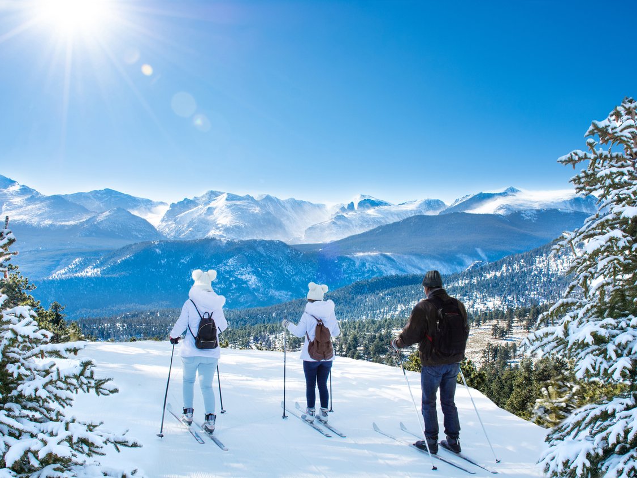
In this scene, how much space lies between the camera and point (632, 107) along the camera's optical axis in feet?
18.9

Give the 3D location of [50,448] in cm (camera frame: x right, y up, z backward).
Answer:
(-197, -154, -302)

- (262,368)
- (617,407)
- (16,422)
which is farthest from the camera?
(262,368)

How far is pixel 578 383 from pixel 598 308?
197 centimetres

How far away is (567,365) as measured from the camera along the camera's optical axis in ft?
29.5

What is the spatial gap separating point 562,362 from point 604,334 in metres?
2.48

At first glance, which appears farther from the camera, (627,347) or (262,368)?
(262,368)

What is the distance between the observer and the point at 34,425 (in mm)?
3295

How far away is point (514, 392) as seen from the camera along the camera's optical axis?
46559 millimetres

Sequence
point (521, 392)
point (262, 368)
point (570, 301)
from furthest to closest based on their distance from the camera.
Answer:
point (521, 392), point (262, 368), point (570, 301)

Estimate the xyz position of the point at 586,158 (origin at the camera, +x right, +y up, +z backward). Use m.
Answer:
(3.74, 1.13, -5.71)

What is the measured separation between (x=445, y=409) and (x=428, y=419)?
35cm

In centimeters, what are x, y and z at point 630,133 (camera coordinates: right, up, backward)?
(435, 146, -569)

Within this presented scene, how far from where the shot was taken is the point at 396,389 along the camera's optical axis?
37.4 feet

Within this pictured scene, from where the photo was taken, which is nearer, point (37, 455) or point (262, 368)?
point (37, 455)

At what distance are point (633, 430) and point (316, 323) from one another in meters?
4.90

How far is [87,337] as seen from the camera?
1507 inches

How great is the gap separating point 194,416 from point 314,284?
3560 mm

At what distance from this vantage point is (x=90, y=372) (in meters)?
3.65

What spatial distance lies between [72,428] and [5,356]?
2.84 feet

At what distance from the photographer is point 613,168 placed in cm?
540

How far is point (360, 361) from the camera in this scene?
16.6 metres

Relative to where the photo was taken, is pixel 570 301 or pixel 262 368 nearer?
pixel 570 301
